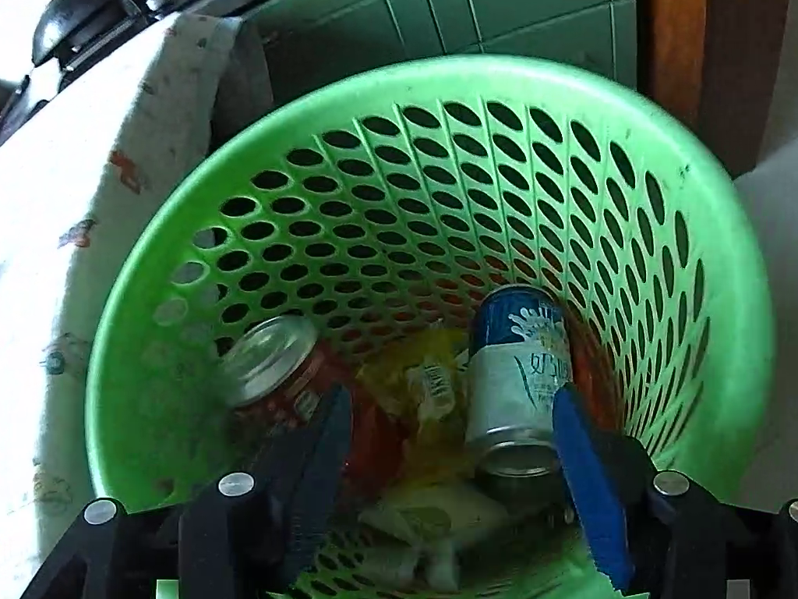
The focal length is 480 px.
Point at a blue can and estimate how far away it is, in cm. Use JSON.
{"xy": [520, 349], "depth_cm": 27.2}
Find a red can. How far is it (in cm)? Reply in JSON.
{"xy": [278, 373], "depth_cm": 23.3}
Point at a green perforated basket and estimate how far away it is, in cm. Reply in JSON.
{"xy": [373, 208], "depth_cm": 29.2}
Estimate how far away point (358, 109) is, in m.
0.246
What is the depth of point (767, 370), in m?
0.107
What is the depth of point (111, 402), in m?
0.162
